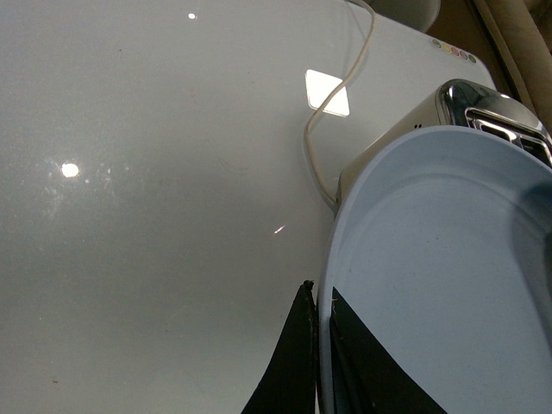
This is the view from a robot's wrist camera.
So how far away from us is the plate at column 431, row 260 in this picture in cm?
Around 14.4cm.

Next, the distance between point column 464, row 225 and the plate at column 431, row 260. Give it in cm.
Best guess: 3.2cm.

Distance, point column 59, row 335 to point column 404, row 157 in cm?
Roughly 27.8cm in a straight line.

Are the camera and point column 84, row 203 separated by more than 40cm? Write 1 for yes and 0 for no.
0

Depth reading at point column 142, row 231 in cm?
31.9cm from the camera.

Depth reading at point column 141, row 301 in cm?
Approximately 29.5cm.

Camera-to-point column 279, row 279 range in cm?
35.8cm.

